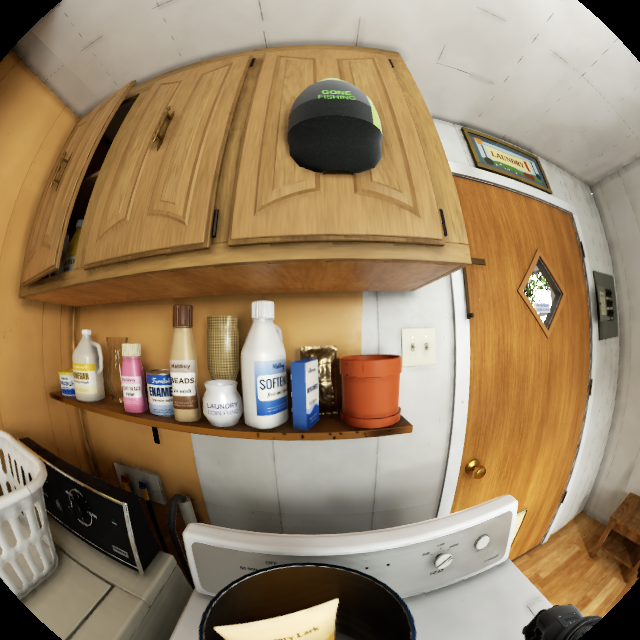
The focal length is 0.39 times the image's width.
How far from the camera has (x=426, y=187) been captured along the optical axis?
0.394 metres

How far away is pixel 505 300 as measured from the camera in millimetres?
720

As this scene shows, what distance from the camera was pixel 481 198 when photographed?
745mm

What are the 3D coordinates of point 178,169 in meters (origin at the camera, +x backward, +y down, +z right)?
(-0.383, -0.308, -0.290)

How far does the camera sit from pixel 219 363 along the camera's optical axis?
2.044 feet

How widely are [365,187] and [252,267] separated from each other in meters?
0.249

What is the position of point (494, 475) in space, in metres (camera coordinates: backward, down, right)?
(-0.676, 0.621, 0.697)

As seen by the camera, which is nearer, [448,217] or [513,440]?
[448,217]

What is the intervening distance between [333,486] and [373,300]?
60.3 cm

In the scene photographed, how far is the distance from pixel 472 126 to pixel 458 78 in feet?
1.021

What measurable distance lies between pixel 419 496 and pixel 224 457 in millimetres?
683

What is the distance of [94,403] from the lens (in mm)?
531

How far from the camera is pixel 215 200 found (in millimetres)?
397

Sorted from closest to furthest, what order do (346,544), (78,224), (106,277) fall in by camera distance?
(346,544) → (106,277) → (78,224)

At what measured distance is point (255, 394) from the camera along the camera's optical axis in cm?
53.0

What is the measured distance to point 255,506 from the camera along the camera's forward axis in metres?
0.660

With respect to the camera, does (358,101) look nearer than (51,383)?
Yes

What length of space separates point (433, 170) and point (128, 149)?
0.744m

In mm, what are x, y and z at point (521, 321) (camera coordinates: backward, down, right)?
(-716, 6, 758)

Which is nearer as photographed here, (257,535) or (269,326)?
(257,535)

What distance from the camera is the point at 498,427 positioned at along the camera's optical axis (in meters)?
0.690

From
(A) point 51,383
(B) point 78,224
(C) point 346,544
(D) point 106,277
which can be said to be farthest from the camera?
(A) point 51,383

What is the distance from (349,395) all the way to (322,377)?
10.0 centimetres
